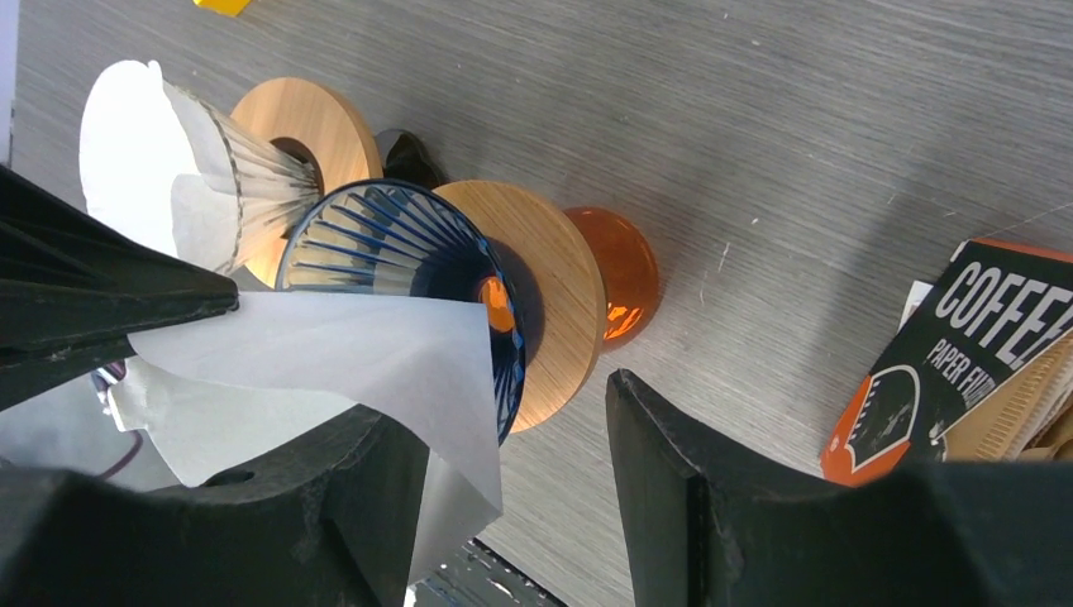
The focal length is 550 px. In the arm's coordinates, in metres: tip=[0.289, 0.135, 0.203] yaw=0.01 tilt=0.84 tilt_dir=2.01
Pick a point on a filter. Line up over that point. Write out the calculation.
Filter: at (195, 189)
Spot straight below the gripper: (581, 343)
Error right in the image ≈ -0.150 m
Error up in the image ≈ 0.058 m
Image right, in the arm's axes = (cos(yaw), sin(yaw)) = (cos(0.01), sin(0.01)) = (1.000, 0.010)
Image up, in the arm's axes = (-sin(yaw), cos(yaw)) = (-0.010, 1.000)
Move = error right · image right + error up · image up = -0.150 · (1.000, 0.010) + 0.058 · (-0.010, 1.000) = (-0.151, 0.057) m
Goal = tip + move = (0.289, 0.135) + (-0.151, 0.057) = (0.138, 0.192) m
Length of the move = √((-0.151)² + 0.057²) = 0.161 m
Already lined up (within 0.02 m)? 0.161 ≥ 0.02, so no
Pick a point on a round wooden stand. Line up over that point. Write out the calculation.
Round wooden stand: at (292, 110)
Spot straight below the gripper: (581, 343)
Error right in the image ≈ -0.180 m
Error up in the image ≈ 0.107 m
Image right, in the arm's axes = (cos(yaw), sin(yaw)) = (cos(0.01), sin(0.01)) = (1.000, 0.010)
Image up, in the arm's axes = (-sin(yaw), cos(yaw)) = (-0.010, 1.000)
Move = error right · image right + error up · image up = -0.180 · (1.000, 0.010) + 0.107 · (-0.010, 1.000) = (-0.181, 0.105) m
Goal = tip + move = (0.289, 0.135) + (-0.181, 0.105) = (0.108, 0.240) m
Length of the move = √((-0.181)² + 0.105²) = 0.209 m
Already lined up (within 0.02 m)? 0.209 ≥ 0.02, so no
